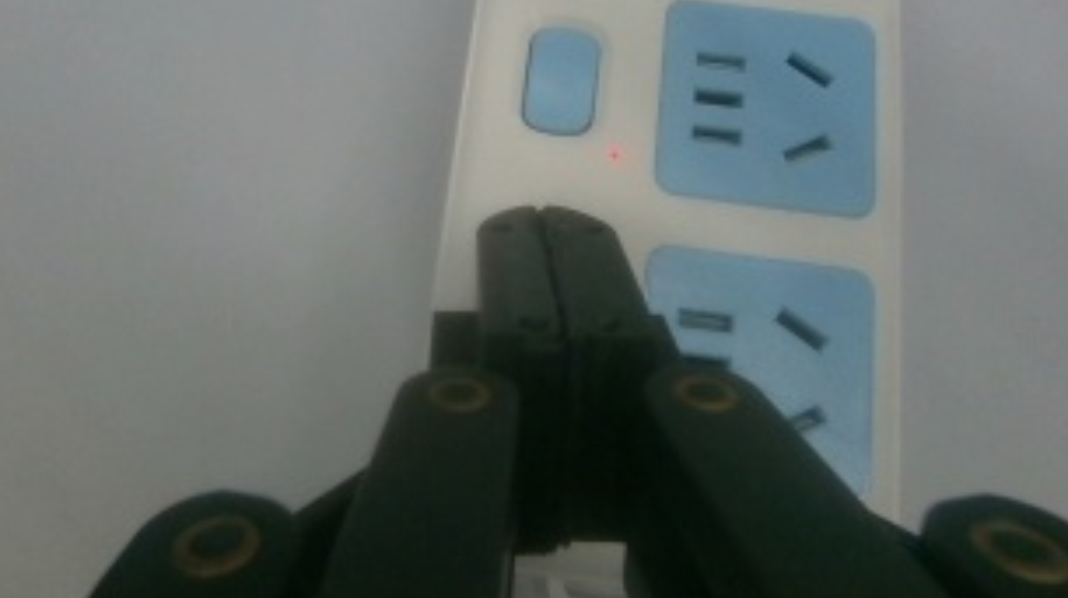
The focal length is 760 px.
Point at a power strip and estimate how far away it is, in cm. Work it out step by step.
Location: (681, 92)
Edge pixels: (458, 154), (903, 159)
Size in the image = sqrt((903 - 458)**2 + (159 - 154)**2) = 445 px
Actual size ~ 7.1 cm
Depth = focal length * actual size / size in the image = 760 * 7.1 / 445 = 12.1 cm
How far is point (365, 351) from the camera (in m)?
0.140
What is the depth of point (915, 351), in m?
0.141
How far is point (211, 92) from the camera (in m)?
0.152
